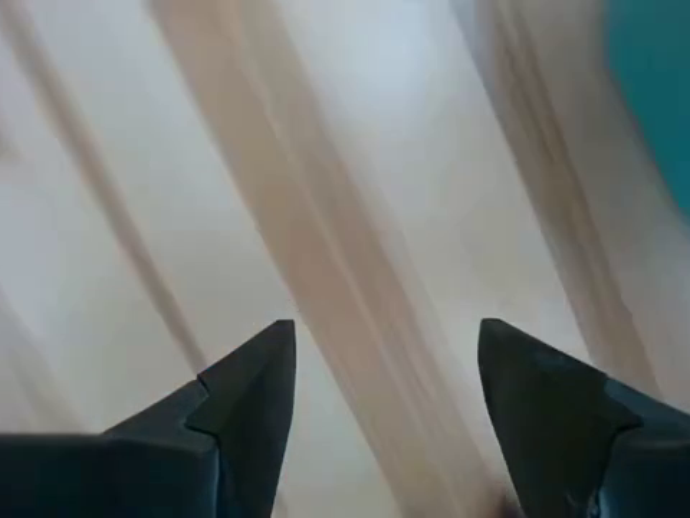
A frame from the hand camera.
i need the depth for point 145,291 0.159 m
i need the depth for point 275,272 0.161 m
i need the depth for point 52,272 0.155 m
i need the depth for point 529,249 0.166 m
i need the depth for point 473,387 0.173 m
i need the depth for point 219,274 0.160 m
Give the depth of point 604,89 relative to the camera. 0.159 m
